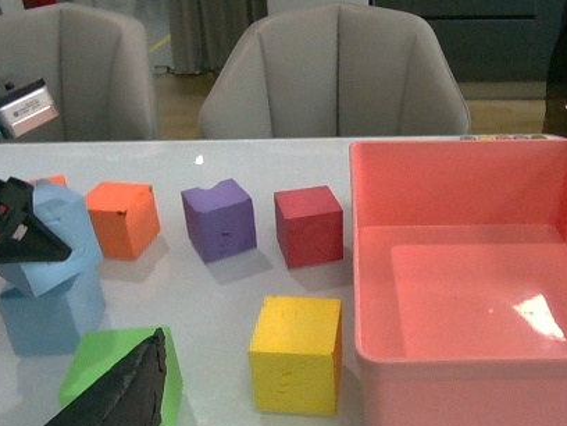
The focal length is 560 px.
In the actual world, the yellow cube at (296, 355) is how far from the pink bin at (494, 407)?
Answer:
13.1 cm
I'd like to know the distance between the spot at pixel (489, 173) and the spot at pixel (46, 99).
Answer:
43.4 cm
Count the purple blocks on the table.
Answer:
One purple block
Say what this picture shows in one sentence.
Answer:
Colorful blocks and an empty pink bin sit on a white table, with gray chairs behind it and parts of a black gripper at the left and bottom edges.
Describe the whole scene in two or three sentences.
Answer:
A white table holds blocks in blue, orange, purple, red, yellow and green, with a pink open-topped bin on the right. Black gripper parts reach in from the left and bottom edges, and one of them is at a light blue block resting on another blue block. Gray padded chairs stand on the far side of the table.
